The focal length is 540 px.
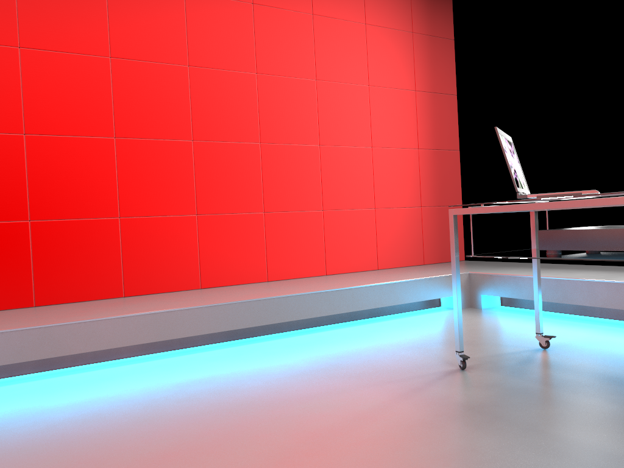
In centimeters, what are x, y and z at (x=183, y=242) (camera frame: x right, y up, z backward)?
(-86, -5, -359)

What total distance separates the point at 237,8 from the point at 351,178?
4.91ft

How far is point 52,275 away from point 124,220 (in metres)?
0.52

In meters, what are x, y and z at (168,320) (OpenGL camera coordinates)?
(-0.72, -0.44, -2.73)

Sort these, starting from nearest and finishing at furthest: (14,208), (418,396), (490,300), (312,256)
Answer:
(418,396) < (14,208) < (490,300) < (312,256)

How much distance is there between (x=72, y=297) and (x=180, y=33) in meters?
1.84

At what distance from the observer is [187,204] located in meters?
3.61

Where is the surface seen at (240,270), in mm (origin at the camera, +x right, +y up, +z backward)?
(-502, -254, -3790)

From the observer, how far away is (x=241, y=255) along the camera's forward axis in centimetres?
379

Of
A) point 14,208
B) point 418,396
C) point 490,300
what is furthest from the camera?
point 490,300

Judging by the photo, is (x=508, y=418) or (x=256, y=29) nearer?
(x=508, y=418)

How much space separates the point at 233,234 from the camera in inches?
148

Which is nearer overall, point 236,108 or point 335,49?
point 236,108

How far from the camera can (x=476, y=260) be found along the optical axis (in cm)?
479

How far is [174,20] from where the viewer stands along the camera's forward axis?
358 cm

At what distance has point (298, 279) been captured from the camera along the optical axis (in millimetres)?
3969

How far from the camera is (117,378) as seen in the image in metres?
2.42

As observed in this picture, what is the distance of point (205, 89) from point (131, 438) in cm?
257

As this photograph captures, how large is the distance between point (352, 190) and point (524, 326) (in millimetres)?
1744

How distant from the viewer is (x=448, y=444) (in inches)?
59.9

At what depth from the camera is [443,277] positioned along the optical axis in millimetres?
3692

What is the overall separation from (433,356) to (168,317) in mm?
1317
